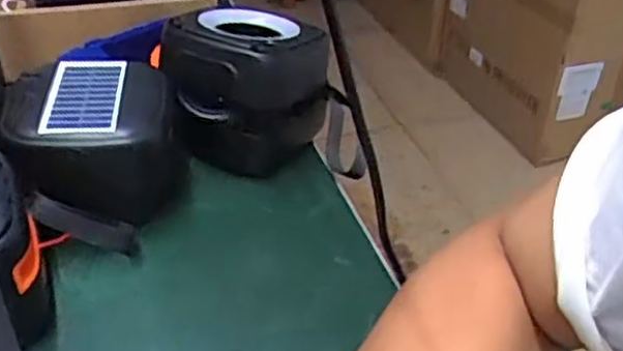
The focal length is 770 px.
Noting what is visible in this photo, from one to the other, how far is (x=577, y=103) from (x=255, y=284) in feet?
4.34

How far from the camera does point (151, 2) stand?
2.121 ft

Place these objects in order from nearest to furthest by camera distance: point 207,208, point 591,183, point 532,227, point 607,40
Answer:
point 591,183 < point 532,227 < point 207,208 < point 607,40

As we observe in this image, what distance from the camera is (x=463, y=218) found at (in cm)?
170.4

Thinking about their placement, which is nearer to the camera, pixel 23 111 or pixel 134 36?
pixel 23 111

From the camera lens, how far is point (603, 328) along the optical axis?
32.6 cm

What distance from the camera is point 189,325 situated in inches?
18.18

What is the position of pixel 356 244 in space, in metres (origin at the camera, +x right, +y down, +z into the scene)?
(0.031, 0.047, 0.525)

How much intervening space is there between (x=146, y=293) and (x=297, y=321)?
0.317ft

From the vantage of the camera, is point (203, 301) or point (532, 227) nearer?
point (532, 227)

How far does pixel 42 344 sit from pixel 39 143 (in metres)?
0.12

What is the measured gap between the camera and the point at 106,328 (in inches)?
17.97

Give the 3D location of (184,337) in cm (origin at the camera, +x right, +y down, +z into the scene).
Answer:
(-7.5, 9.6, 45.6)

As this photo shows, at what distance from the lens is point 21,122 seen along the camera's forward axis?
1.553 feet

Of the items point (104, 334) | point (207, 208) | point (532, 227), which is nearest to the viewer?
point (532, 227)

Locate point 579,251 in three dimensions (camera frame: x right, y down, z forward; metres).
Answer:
(0.111, 0.031, 0.320)

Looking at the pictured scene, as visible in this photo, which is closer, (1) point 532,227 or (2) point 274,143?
(1) point 532,227

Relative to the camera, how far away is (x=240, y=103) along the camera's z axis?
0.54 meters

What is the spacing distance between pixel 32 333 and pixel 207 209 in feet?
0.49

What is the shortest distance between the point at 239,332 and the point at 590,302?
0.22 m

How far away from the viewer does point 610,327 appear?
12.78 inches

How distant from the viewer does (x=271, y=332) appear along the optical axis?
45.4 centimetres

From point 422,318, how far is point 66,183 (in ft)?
0.83
